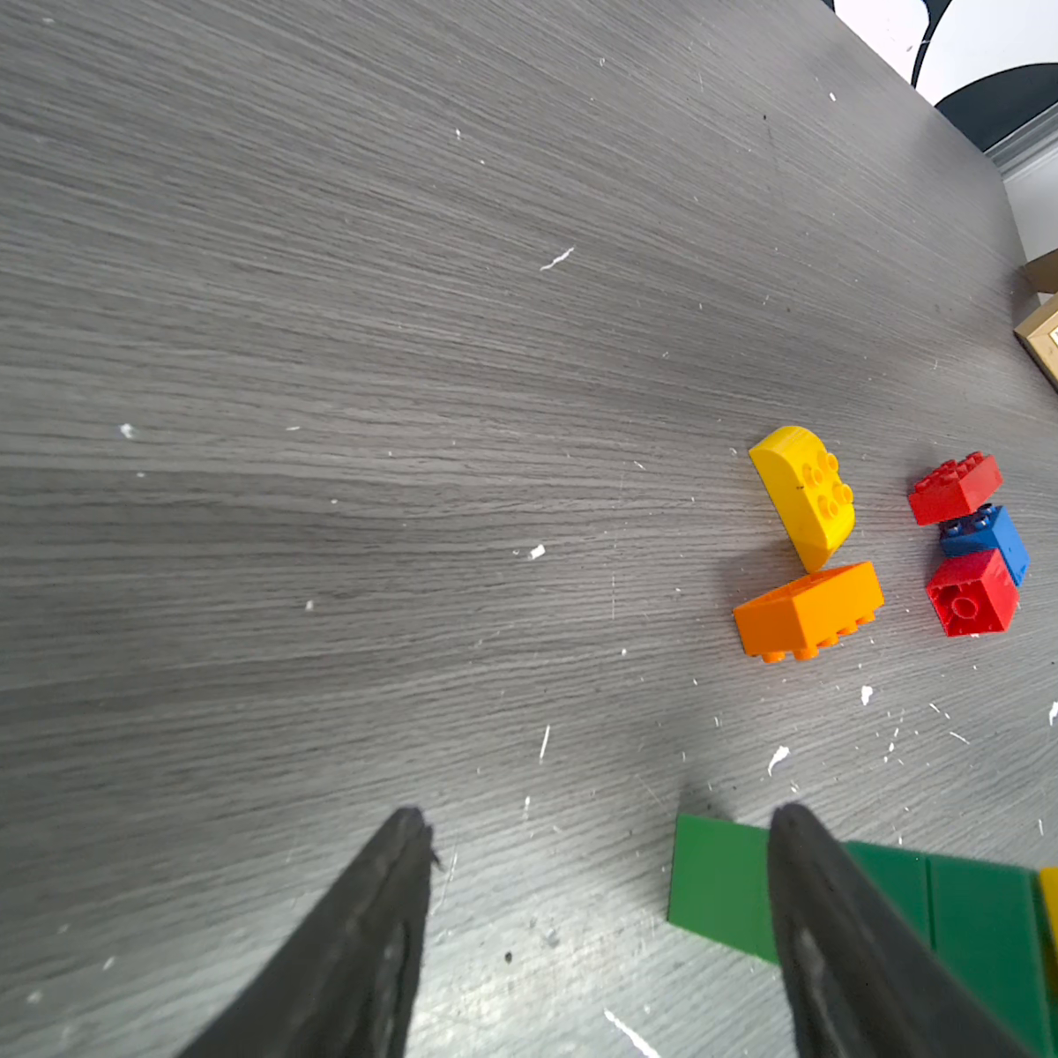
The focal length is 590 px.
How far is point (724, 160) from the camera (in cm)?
34.0
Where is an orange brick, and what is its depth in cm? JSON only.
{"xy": [808, 609], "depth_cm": 22.8}
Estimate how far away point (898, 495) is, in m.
0.36
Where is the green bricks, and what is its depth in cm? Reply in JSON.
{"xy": [718, 880], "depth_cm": 18.5}
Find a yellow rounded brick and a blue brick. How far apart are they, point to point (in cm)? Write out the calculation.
Yellow rounded brick: pixel (804, 495), depth ~ 26.9 cm
Blue brick: pixel (987, 540), depth ~ 35.9 cm
Offset across the image ~ 14.5 cm
Depth offset = 35.9 - 26.9 = 9.0 cm
Total distance = sqrt(offset across the image**2 + depth offset**2) = sqrt(14.5**2 + 9.0**2) = 17.1 cm
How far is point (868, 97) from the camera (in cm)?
50.9
